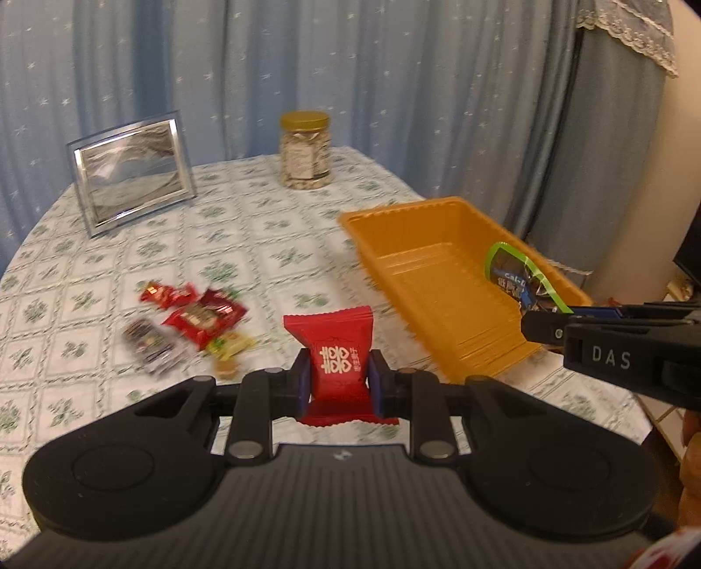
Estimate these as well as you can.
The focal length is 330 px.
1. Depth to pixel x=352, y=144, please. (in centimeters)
about 86.6 cm
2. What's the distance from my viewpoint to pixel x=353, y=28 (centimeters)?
about 63.8 cm
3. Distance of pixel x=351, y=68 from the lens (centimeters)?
about 71.4 cm
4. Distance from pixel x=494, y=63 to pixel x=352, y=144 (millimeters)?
about 674 mm
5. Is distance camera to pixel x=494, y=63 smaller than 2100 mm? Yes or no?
yes
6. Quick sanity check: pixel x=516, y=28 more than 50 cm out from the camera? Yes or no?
yes
